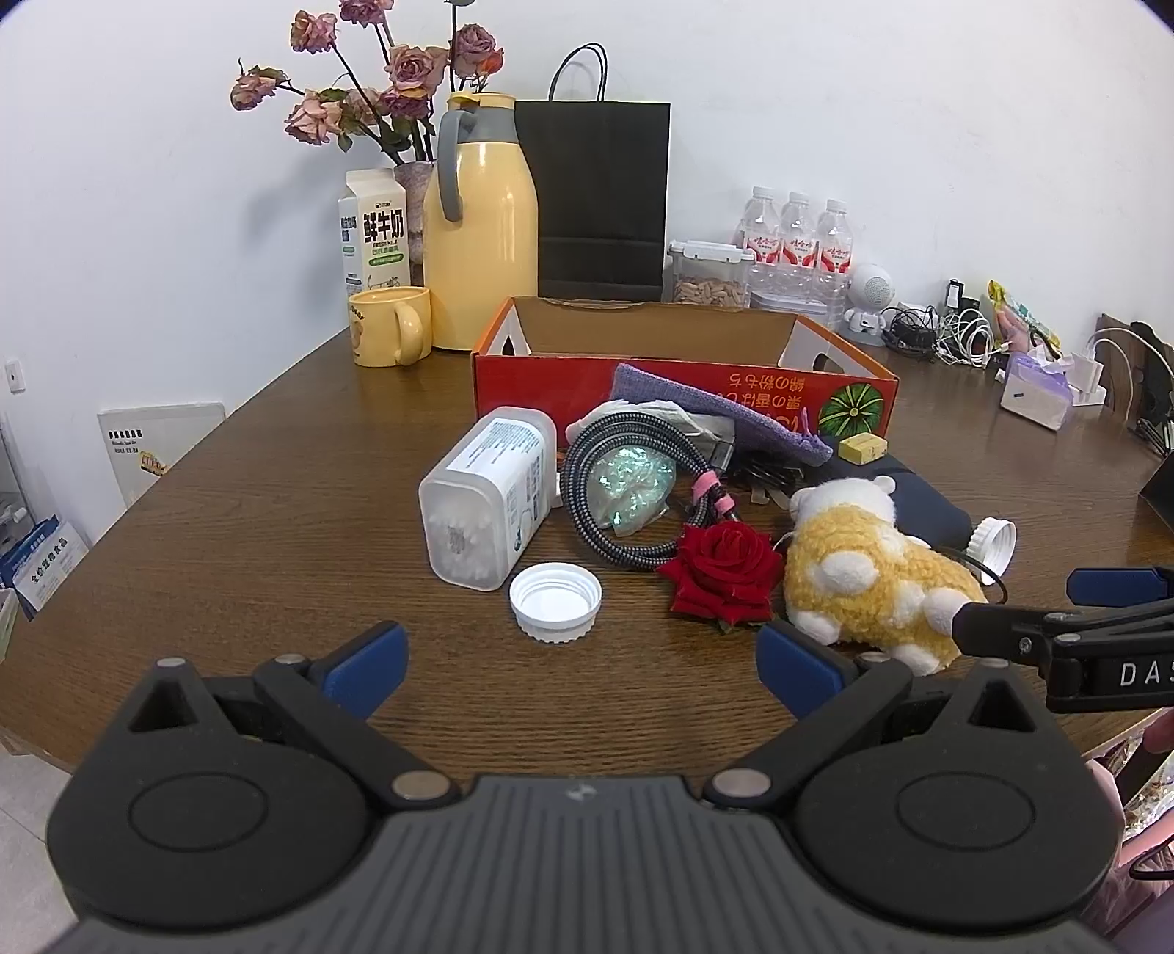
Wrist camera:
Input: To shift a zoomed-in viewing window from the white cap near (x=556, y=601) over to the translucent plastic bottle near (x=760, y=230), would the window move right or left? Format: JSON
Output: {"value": "right"}
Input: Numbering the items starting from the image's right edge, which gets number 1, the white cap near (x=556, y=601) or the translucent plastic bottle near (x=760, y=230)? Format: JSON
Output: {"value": "the translucent plastic bottle"}
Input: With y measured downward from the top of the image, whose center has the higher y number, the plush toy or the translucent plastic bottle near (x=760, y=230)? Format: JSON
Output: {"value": "the plush toy"}
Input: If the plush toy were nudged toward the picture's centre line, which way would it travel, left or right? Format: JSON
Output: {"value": "left"}
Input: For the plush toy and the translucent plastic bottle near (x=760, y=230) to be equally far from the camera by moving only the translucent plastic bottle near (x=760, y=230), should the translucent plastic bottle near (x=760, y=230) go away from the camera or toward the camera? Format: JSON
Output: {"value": "toward the camera"}
